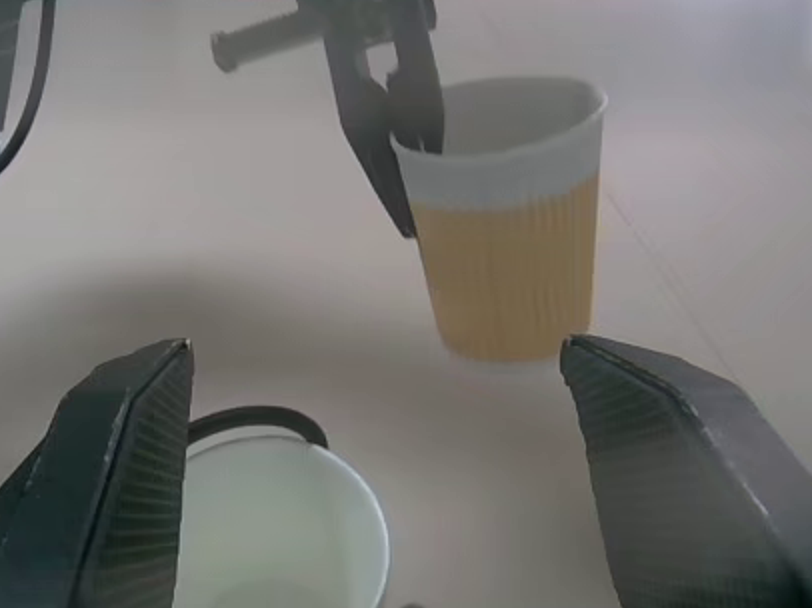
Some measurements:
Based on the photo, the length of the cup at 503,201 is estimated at 99 mm.
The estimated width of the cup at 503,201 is 62 mm.
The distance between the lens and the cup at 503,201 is 243 mm.
